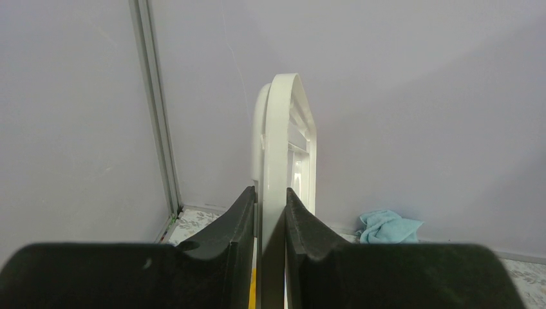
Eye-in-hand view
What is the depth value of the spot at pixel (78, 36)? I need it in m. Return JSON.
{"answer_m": 0.43}
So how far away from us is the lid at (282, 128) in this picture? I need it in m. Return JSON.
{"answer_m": 0.12}
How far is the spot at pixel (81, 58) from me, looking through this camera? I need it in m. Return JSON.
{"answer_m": 0.44}
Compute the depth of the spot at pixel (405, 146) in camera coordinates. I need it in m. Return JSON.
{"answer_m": 0.65}
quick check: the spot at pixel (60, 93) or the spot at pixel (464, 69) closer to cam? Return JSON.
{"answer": "spot at pixel (60, 93)"}
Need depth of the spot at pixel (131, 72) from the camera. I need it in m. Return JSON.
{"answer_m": 0.56}
